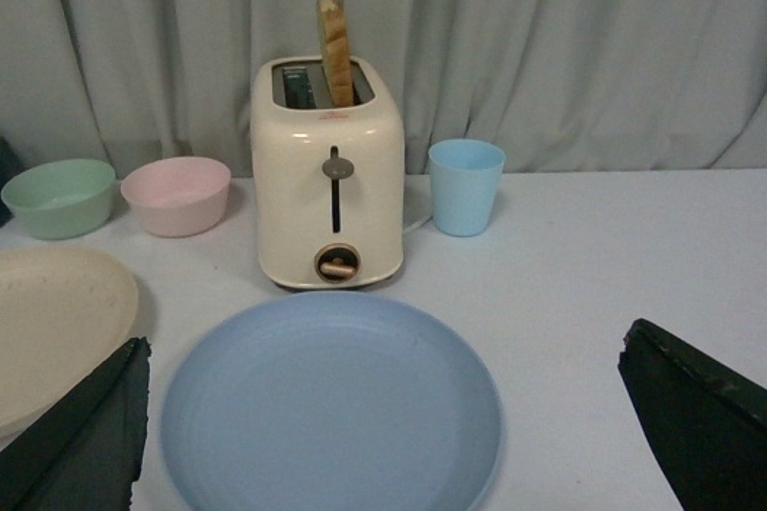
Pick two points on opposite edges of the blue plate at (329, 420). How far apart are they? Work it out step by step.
Physical size ≈ 22.1 cm
Opposite edges: (160, 422), (501, 422)
Size in pixels = 501 − 160 = 341 px
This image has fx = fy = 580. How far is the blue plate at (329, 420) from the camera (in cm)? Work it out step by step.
Depth = focal length × physical size ÷ size in pixels = 580 × 22.1 ÷ 341 = 37.6 cm
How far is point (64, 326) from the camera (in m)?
0.48
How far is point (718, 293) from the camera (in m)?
0.52
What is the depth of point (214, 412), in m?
0.40
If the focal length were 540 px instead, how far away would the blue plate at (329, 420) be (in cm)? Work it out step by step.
Depth = focal length × physical size ÷ size in pixels = 540 × 22.1 ÷ 341 = 35.0 cm
